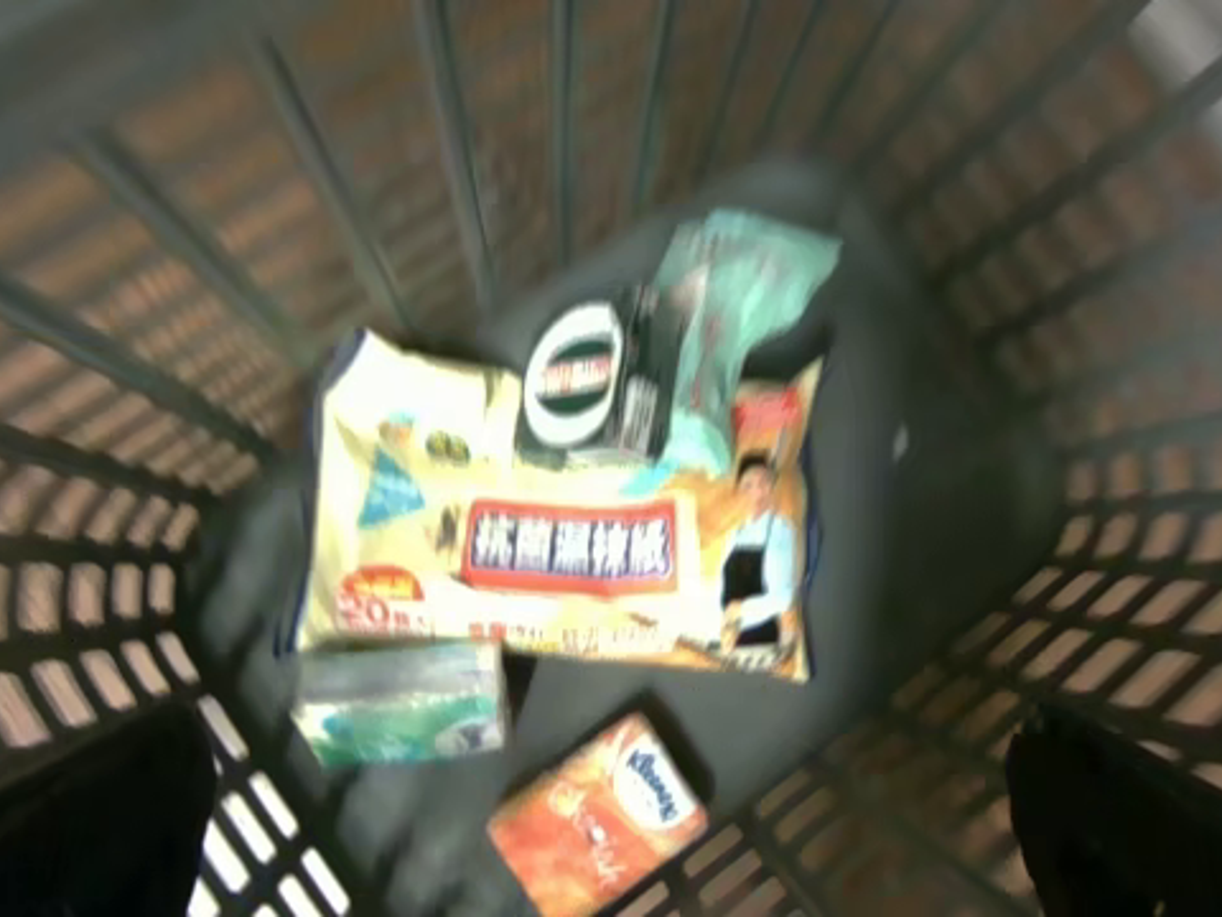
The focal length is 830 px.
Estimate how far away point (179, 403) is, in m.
0.25
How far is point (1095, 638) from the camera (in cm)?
29.7
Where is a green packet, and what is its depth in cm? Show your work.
Position in the image: (398, 704)
Edges: (293, 711), (501, 698)
Size in the image = sqrt((501 - 293)^2 + (711 - 698)^2) = 208 px
True size: about 7.4 cm
Distance from the camera = focal length * true size / size in the image = 830 * 7.4 / 208 = 29.5 cm
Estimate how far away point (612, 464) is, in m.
0.32
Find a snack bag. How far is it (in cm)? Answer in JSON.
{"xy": [607, 816], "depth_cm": 32.0}
